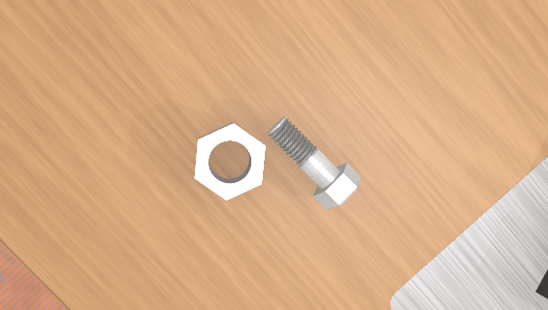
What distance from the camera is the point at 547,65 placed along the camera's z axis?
1.181 ft

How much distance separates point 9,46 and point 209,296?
18.9cm

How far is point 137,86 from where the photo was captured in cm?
33.4

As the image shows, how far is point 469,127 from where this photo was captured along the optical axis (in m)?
0.358

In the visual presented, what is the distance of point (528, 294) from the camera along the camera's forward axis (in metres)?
0.373

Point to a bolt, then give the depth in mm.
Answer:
[316, 166], 329 mm

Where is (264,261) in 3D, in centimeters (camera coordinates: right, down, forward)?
(-0.6, 6.6, 35.2)

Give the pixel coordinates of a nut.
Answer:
(240, 181)

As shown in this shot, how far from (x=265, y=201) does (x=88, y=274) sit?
0.377ft

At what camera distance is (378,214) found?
1.171 feet

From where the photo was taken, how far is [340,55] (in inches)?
13.59

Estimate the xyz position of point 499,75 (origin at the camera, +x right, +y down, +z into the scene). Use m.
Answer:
(0.140, -0.050, 0.357)

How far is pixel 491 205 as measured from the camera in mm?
365

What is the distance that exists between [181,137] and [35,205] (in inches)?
3.74

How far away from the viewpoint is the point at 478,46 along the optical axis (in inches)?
13.93
